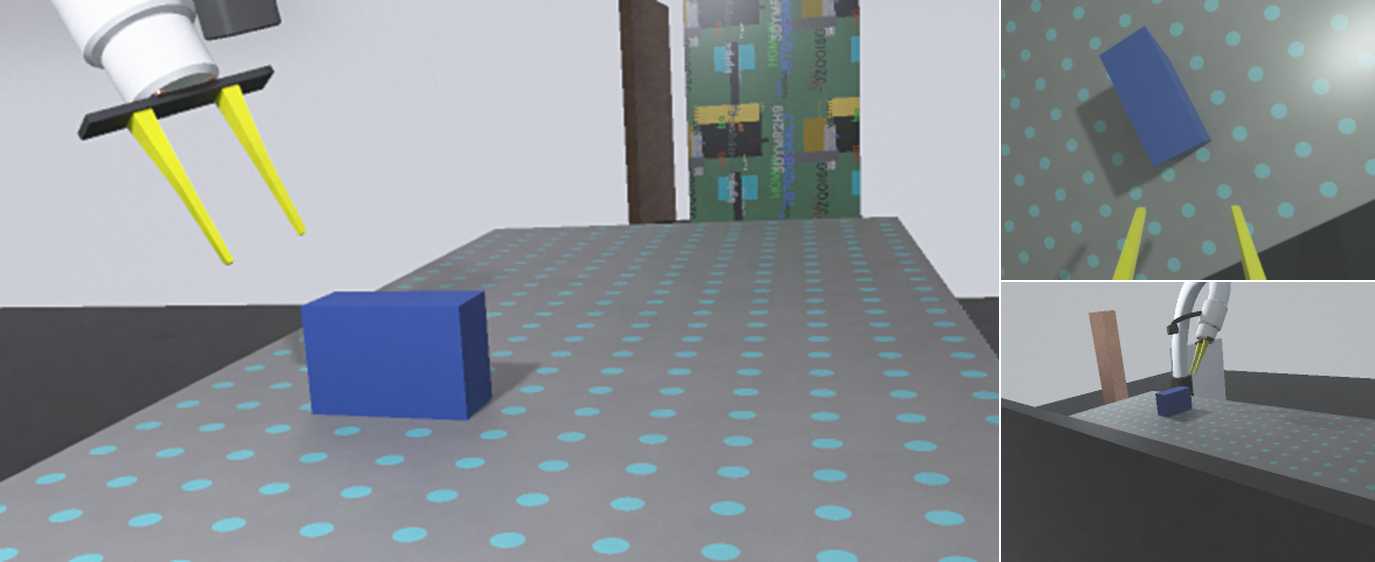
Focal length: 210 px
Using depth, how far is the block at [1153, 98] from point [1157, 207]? About 4.8 inches
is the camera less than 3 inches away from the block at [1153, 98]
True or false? False
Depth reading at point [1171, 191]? About 8.6 inches
